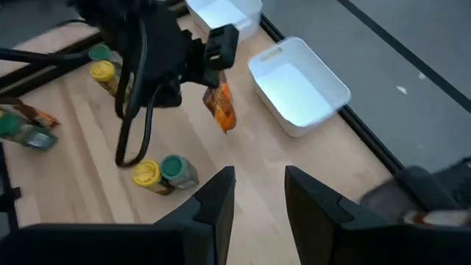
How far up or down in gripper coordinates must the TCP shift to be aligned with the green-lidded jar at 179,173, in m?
0.151 down

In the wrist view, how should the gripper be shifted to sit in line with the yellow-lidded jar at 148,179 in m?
0.162 to the left / 0.161 down

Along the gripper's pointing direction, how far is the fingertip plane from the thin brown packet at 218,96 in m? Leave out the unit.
0.310

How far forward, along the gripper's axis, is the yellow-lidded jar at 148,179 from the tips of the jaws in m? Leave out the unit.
0.259

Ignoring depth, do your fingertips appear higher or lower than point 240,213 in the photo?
Higher.

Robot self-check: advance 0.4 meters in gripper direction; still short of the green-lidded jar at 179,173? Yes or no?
No.

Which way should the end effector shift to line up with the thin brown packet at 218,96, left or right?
left

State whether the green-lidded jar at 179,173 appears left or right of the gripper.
left

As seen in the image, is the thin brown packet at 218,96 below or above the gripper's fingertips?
Above.

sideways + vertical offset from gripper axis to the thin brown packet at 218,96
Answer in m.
0.042 to the left / 0.029 down

